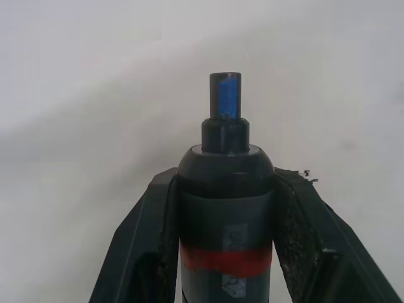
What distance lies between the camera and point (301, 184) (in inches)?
2.96

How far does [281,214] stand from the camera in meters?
0.078

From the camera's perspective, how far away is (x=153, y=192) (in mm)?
73

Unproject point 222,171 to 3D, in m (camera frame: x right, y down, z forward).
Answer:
(0.006, 0.006, 0.074)

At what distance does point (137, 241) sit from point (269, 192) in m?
0.042

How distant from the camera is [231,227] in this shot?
7.5 cm

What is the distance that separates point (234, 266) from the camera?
7.7cm

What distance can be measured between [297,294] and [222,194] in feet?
0.109

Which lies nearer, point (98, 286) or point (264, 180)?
point (98, 286)

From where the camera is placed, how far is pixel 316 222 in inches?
2.44

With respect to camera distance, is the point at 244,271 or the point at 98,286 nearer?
the point at 98,286

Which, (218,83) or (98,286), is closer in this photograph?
(98,286)

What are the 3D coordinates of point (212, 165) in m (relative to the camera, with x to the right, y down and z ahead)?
(0.003, 0.004, 0.076)

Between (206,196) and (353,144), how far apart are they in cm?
13.9

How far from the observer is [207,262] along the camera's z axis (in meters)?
0.079

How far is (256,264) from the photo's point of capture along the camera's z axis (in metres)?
0.079

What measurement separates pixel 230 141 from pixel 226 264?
0.126ft

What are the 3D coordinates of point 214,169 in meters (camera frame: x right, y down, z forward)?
(0.004, 0.005, 0.075)

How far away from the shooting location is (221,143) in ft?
0.259

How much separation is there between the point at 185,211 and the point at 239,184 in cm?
2.0

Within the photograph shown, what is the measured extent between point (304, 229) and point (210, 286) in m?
0.038
